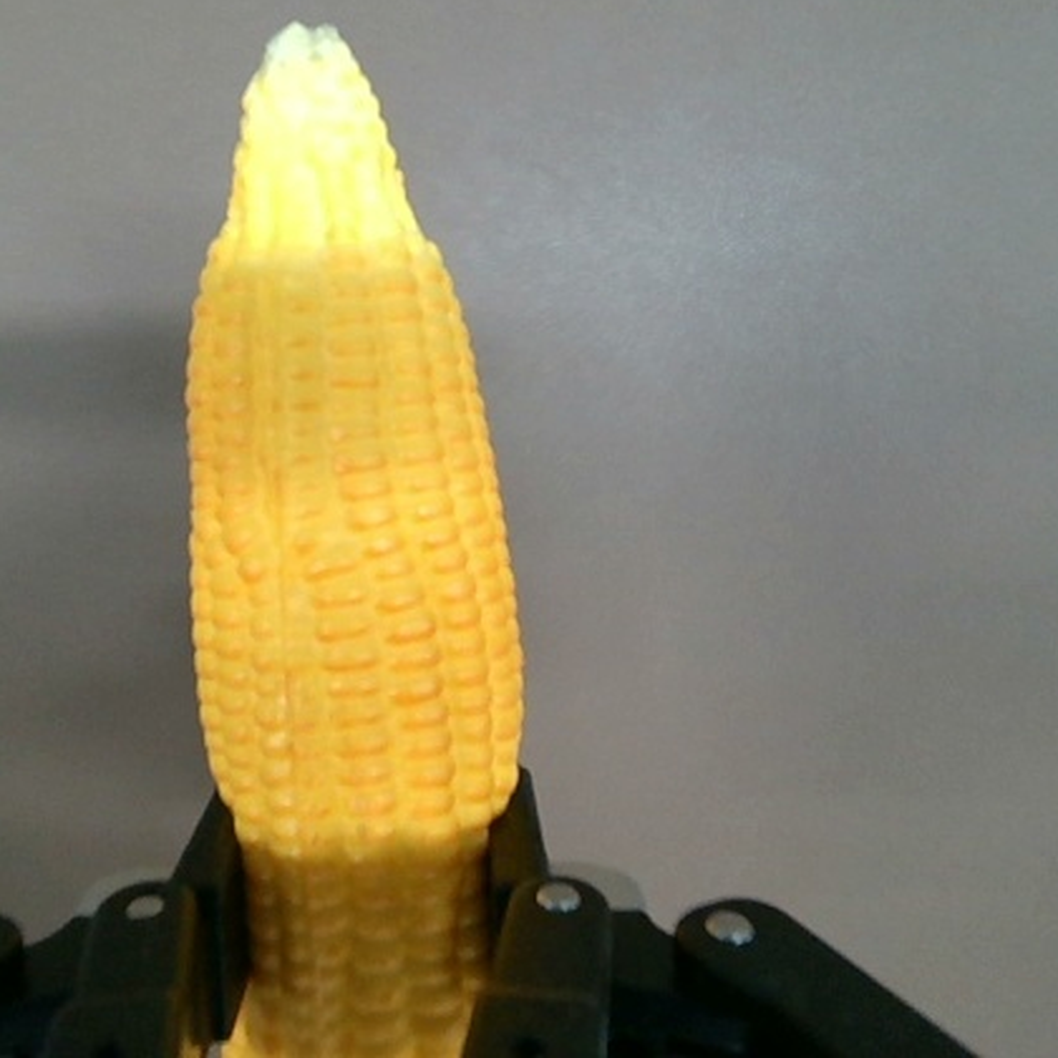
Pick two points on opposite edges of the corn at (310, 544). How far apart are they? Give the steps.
Actual size ≈ 4.2 cm
Opposite edges: (192, 551), (504, 534)
Apparent size = √((504 − 192)² + (551 − 534)²) = 312 px
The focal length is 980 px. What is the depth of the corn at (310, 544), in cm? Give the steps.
Distance = focal length × actual size ÷ apparent size = 980 × 4.2 ÷ 312 = 13.2 cm
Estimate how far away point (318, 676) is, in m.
0.12
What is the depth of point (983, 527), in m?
0.31
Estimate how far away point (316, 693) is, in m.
0.12
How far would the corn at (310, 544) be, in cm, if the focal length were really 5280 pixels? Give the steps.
Distance = focal length × actual size ÷ apparent size = 5280 × 4.2 ÷ 312 = 71.1 cm
